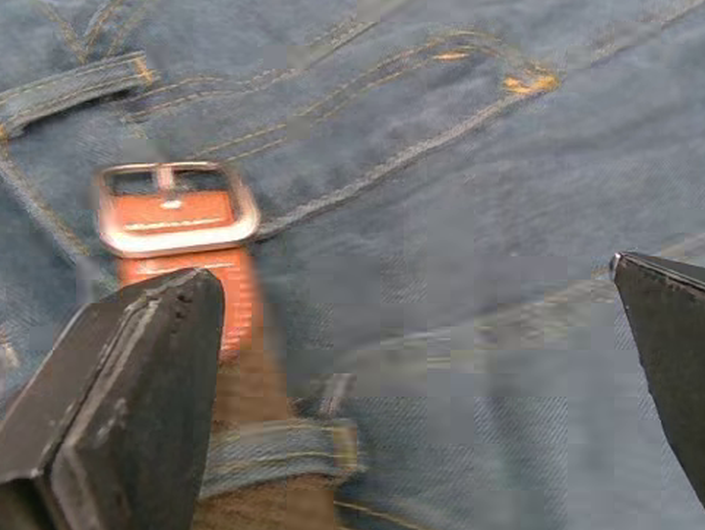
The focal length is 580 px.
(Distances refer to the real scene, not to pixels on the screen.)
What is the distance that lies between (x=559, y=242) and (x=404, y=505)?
97 millimetres

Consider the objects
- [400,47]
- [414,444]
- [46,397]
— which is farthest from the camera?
[400,47]

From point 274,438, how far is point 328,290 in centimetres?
5.8

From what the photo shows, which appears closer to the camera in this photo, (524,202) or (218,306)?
(218,306)

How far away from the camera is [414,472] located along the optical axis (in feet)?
0.503

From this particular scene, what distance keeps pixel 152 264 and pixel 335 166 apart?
7.2 centimetres

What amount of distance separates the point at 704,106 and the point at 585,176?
0.065 m

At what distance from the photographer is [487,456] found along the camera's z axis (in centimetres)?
15.6

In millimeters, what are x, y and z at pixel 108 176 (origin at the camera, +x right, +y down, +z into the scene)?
(-63, -23, 150)

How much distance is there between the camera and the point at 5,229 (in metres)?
0.155

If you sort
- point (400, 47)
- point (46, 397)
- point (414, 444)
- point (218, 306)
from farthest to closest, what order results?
point (400, 47), point (414, 444), point (218, 306), point (46, 397)

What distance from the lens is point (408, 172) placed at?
0.193 metres

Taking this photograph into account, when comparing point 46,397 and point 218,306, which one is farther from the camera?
point 218,306

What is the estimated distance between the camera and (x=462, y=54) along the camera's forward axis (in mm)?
214

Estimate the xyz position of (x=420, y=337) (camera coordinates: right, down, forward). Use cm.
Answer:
(2.0, 2.1, 17.1)

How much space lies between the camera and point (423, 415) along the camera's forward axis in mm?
159

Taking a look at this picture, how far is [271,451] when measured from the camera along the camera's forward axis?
0.407 feet

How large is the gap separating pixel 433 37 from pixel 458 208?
0.245ft

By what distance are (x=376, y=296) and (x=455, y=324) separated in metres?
0.025

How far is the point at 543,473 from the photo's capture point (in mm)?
153

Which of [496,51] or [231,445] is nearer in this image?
[231,445]

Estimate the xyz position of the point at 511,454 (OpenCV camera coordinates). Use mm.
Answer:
(43, 51, 156)

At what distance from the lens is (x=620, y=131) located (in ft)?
0.687
